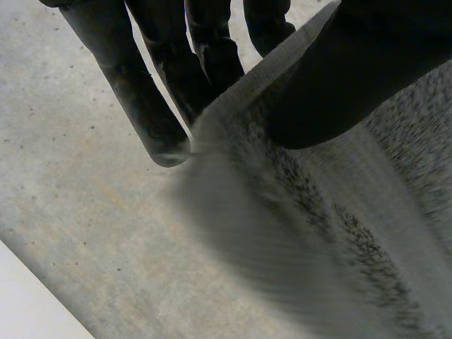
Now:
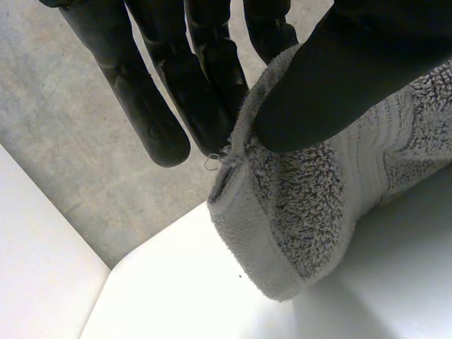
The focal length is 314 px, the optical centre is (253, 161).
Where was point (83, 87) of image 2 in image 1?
[188, 305]
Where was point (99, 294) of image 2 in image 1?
out of view
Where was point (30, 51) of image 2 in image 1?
[145, 286]
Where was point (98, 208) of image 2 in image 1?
out of view
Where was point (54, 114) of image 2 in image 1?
[169, 335]
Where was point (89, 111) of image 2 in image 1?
[196, 324]
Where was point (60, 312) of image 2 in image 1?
out of view
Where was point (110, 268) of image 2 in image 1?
out of view
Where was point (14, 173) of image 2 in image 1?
out of view
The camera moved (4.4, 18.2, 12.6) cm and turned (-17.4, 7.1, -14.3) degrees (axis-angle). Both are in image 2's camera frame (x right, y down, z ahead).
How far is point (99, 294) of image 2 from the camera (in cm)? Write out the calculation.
In image 1: out of view, so can't triangulate
Estimated depth ≈ 52.4 cm
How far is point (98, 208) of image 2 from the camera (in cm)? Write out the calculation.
In image 1: out of view, so can't triangulate
Estimated depth ≈ 61.2 cm
